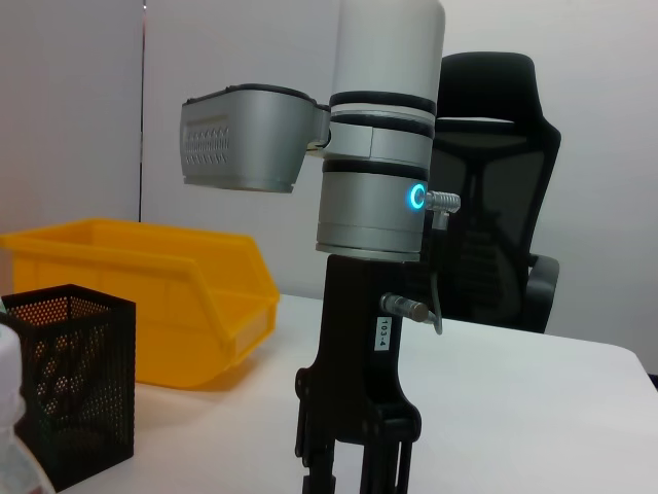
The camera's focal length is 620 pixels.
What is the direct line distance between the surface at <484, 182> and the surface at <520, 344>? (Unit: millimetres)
about 1191 millimetres
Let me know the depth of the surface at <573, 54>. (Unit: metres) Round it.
about 2.41 metres
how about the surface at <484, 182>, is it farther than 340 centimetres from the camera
no
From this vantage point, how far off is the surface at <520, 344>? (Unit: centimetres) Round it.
about 75 centimetres
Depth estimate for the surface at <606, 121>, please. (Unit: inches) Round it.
about 97 inches
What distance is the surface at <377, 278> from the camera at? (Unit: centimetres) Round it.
about 30 centimetres
